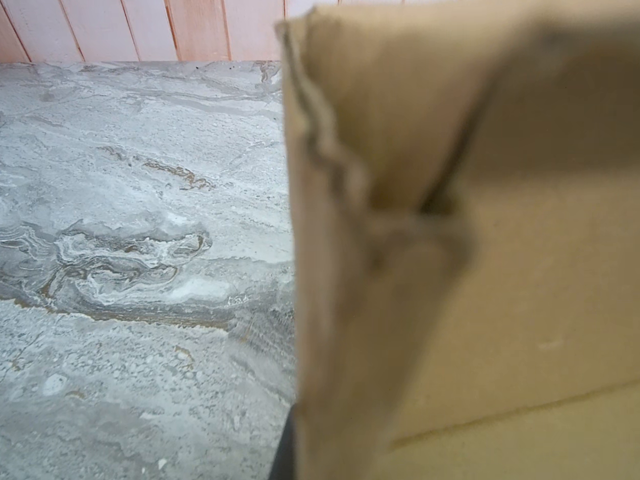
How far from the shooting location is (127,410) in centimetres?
16.6

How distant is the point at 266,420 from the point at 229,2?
417 mm

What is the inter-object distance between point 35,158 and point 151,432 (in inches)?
10.17

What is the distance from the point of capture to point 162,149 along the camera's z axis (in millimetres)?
302

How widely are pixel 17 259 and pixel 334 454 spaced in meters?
0.250

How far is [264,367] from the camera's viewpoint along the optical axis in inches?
7.13

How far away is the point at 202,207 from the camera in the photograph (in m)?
0.256

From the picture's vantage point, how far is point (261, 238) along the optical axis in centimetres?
23.7

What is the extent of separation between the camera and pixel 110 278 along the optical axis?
21.3 cm

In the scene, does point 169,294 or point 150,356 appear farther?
point 169,294

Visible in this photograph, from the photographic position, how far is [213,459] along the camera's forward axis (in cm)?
15.5

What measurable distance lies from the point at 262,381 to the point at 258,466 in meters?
0.035

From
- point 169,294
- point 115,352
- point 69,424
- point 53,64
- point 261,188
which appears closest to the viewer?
point 69,424

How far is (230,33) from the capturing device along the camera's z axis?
41.3cm

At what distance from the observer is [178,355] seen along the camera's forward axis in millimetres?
184

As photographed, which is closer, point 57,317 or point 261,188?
point 57,317

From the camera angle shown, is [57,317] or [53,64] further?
[53,64]

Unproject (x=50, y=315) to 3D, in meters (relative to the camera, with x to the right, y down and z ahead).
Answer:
(-0.156, 0.040, 0.197)

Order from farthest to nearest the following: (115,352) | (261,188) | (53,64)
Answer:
1. (53,64)
2. (261,188)
3. (115,352)

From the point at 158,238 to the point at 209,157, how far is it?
0.090 metres

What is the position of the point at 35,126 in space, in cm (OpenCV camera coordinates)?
(-27.4, -10.3, 32.1)

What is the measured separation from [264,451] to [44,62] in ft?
1.640

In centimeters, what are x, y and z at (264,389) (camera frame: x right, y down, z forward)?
(-2.7, 7.0, 17.4)
